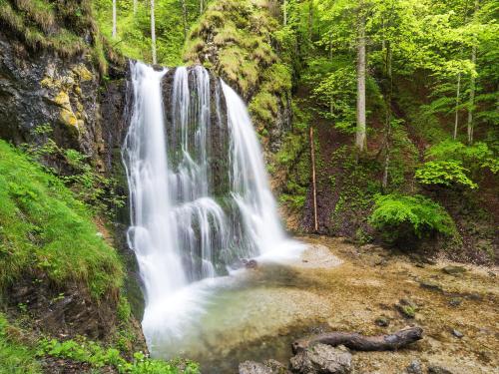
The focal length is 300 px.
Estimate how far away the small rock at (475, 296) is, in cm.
732.0
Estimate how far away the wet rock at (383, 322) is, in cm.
614.8
